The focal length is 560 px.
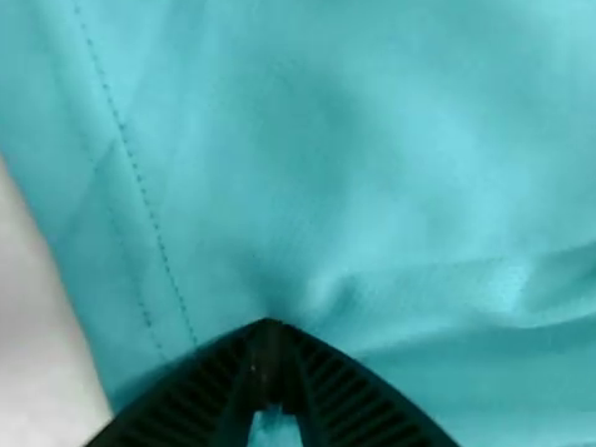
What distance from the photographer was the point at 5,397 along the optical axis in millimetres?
116

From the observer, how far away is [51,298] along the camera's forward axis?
109 millimetres

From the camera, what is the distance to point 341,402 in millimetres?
97

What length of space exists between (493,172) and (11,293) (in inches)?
3.89

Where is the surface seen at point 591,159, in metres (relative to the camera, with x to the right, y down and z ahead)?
(0.063, -0.014, 0.121)

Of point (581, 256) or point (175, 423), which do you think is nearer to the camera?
point (175, 423)

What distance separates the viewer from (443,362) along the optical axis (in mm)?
129

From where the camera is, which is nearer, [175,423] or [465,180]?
[175,423]

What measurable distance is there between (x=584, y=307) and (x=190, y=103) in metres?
0.100

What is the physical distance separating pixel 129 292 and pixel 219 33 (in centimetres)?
5.3

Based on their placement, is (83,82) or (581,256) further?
(581,256)

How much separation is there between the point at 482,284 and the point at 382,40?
2.23 inches

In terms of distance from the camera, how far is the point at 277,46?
108mm

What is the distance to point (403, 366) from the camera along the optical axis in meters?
0.128

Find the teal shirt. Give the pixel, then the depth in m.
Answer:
(408,142), 0.114 m

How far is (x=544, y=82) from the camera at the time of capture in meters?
0.116

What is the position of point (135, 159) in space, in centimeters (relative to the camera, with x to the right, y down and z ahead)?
(-3.1, -1.2, 10.9)

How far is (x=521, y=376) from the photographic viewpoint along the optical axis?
0.132 metres
